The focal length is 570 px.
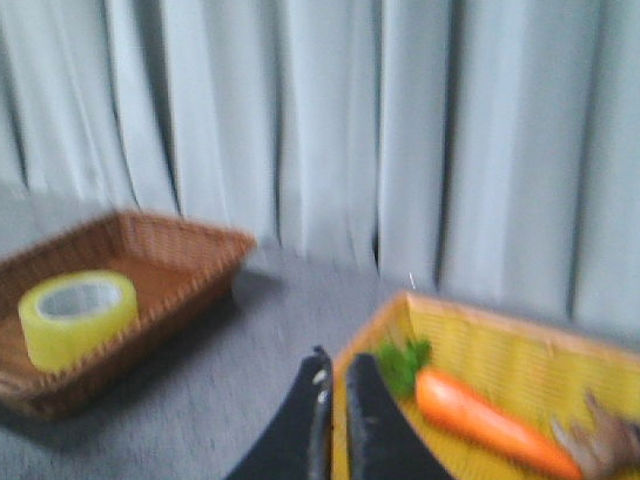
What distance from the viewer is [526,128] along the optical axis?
61.3 centimetres

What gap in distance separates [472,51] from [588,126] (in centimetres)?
14.9

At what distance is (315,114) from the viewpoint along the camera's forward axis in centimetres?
70.7

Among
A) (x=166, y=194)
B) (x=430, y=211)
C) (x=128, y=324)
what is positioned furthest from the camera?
(x=166, y=194)

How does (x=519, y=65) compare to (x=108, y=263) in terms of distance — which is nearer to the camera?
(x=519, y=65)

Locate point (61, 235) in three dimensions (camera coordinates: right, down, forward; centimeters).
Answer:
(-32.0, -0.6, 72.5)

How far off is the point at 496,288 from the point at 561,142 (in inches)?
7.65

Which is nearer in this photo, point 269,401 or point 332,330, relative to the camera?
point 269,401

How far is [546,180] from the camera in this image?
2.071 feet

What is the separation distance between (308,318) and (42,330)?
275 millimetres

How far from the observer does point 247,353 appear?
0.610 meters

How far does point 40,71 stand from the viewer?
0.918 meters

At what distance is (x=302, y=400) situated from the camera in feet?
0.303

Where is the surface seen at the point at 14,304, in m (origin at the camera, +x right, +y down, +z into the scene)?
(-0.344, 0.073, 0.662)

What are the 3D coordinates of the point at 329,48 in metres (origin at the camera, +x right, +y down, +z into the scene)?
(0.011, -0.222, 0.670)

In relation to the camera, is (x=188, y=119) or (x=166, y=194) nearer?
(x=188, y=119)

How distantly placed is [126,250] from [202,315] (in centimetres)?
18.7

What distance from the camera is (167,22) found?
30.32 inches

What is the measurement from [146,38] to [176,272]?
33.3cm

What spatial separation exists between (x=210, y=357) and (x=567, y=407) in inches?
13.68

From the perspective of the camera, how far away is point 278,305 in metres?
0.700

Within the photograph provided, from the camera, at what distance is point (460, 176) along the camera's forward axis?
2.282 feet

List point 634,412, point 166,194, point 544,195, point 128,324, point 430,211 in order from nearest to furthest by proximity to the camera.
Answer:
1. point 634,412
2. point 128,324
3. point 544,195
4. point 430,211
5. point 166,194
